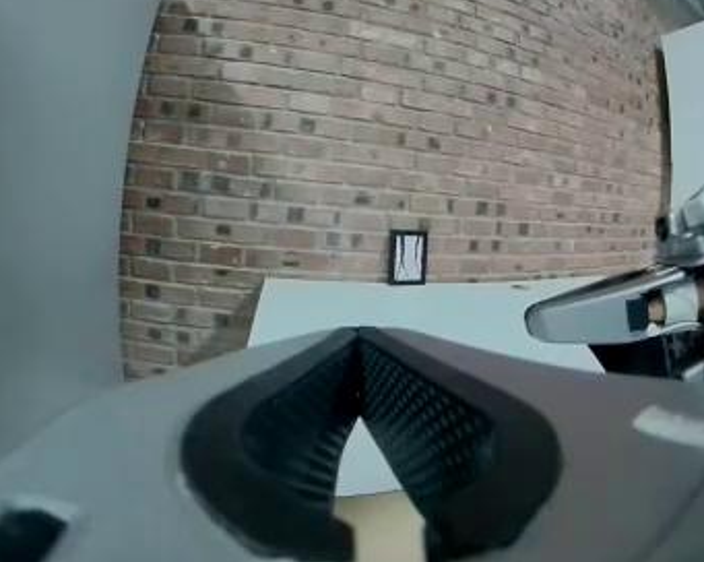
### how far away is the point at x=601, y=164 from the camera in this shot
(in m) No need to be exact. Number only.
0.97

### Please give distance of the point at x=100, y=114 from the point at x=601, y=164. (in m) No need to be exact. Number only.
1.58

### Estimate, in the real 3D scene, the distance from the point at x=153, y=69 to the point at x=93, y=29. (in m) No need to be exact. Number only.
0.29

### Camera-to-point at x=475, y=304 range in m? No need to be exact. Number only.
0.77

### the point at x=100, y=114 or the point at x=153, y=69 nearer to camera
point at x=100, y=114

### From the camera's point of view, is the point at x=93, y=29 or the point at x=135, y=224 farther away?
point at x=135, y=224

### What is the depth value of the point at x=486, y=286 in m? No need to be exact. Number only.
0.92

